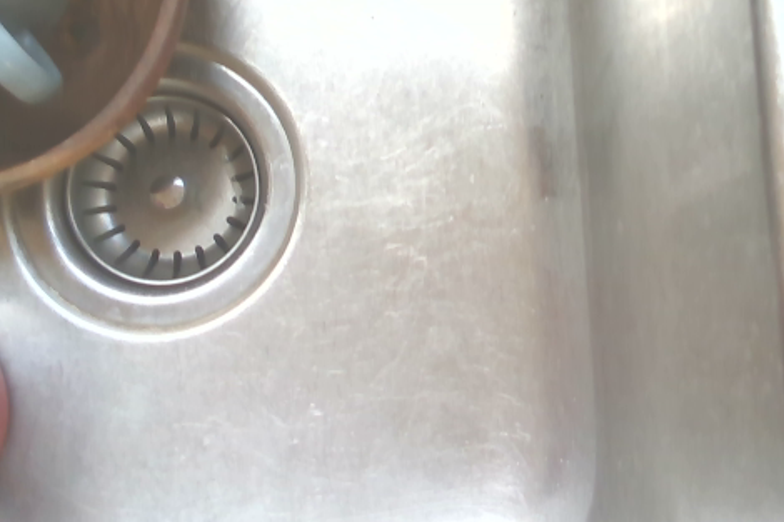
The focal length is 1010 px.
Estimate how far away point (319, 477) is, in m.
0.39
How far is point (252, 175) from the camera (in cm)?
41.0
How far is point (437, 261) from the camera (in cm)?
40.4
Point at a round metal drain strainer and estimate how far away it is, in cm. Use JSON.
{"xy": [160, 204], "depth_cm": 41.1}
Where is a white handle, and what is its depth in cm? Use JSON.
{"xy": [15, 60], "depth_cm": 33.5}
